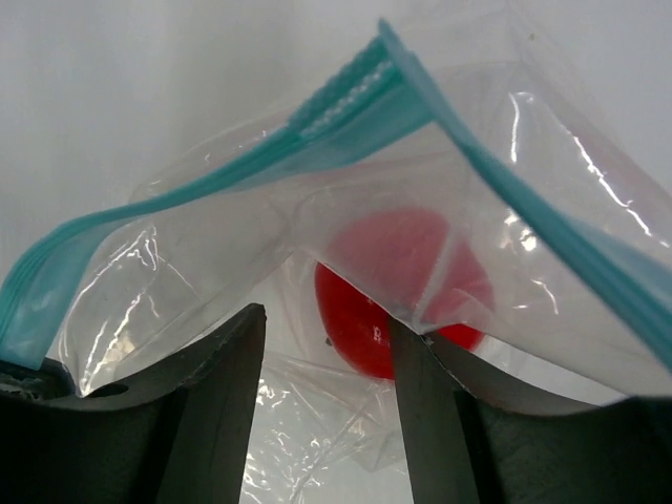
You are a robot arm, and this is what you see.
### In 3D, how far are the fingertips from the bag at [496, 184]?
about 4.6in

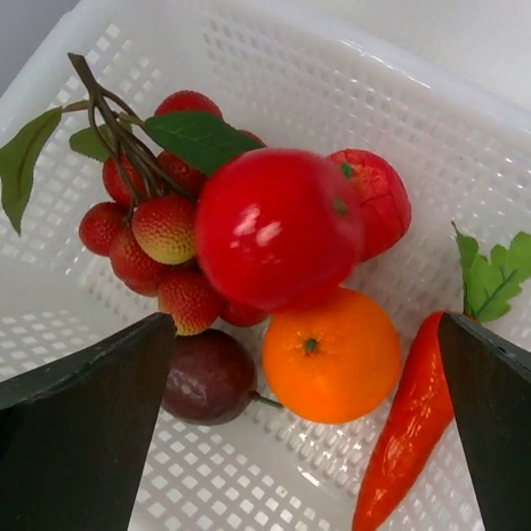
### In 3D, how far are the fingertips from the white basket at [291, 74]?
about 7.0in

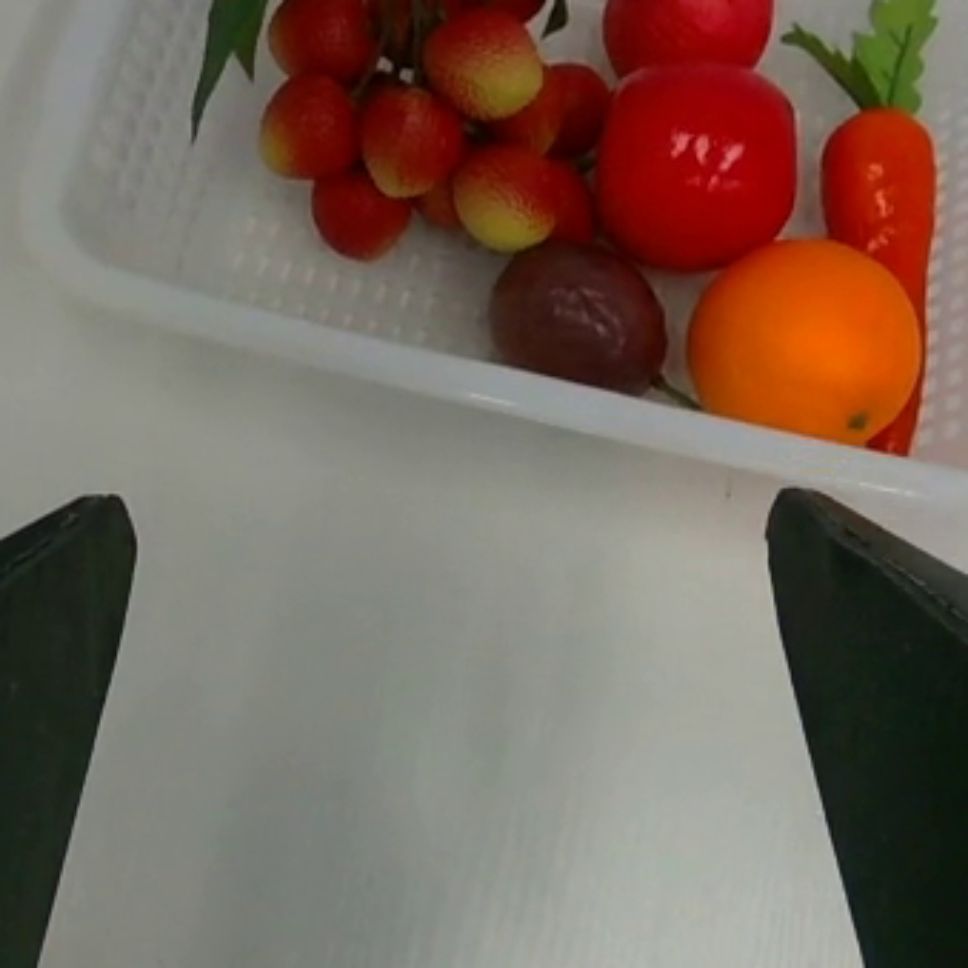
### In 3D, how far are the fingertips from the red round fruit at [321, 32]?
about 11.1in

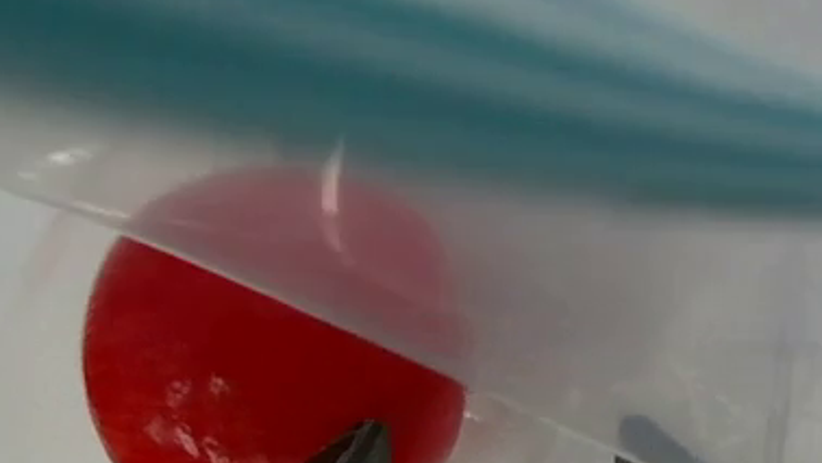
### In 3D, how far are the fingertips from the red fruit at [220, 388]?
about 2.0in

